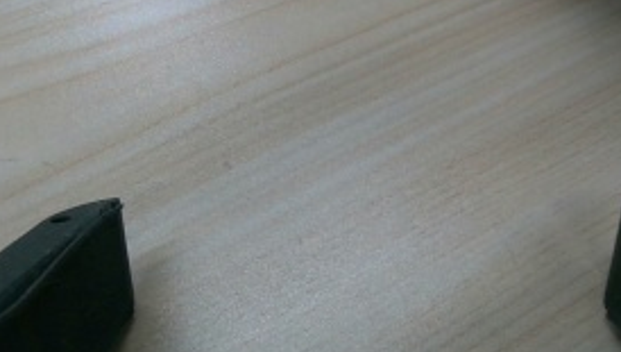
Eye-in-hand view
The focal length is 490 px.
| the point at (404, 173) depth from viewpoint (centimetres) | 14.0 |
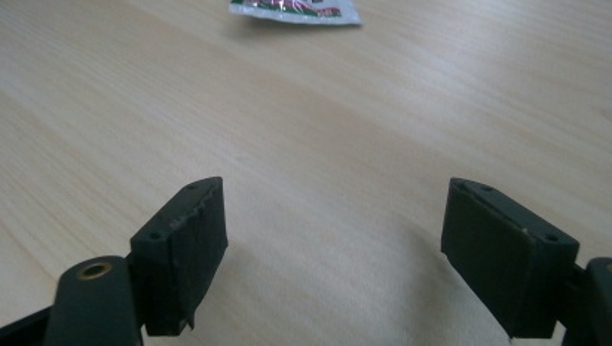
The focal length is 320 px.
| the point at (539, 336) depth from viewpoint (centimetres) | 6.6 |
